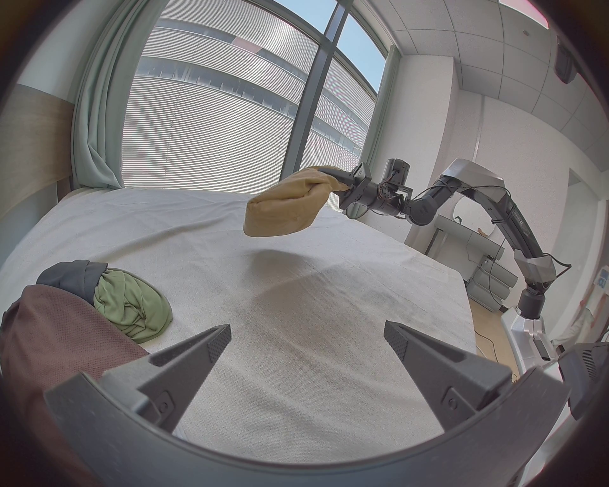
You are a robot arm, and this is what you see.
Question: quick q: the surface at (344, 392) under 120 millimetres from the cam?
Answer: no

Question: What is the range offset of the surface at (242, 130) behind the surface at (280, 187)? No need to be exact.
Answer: From the camera, the surface at (242, 130) is more distant than the surface at (280, 187) by 742 millimetres.

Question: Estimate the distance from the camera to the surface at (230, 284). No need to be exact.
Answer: Measured from the camera, the surface at (230, 284) is 298 millimetres away.

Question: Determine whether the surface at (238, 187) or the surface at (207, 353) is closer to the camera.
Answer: Out of the surface at (238, 187) and the surface at (207, 353), closest to the camera is the surface at (207, 353).

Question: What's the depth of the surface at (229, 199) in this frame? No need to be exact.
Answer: The camera sees the surface at (229, 199) at a depth of 873 millimetres.

